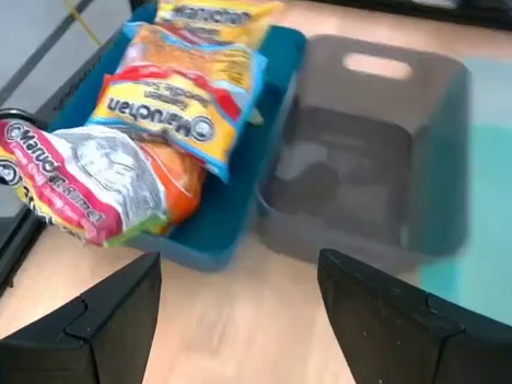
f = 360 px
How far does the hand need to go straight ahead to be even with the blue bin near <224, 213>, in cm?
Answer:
20.4
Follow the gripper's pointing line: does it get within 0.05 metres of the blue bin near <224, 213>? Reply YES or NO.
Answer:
NO
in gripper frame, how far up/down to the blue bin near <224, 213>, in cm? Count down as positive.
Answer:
6.8
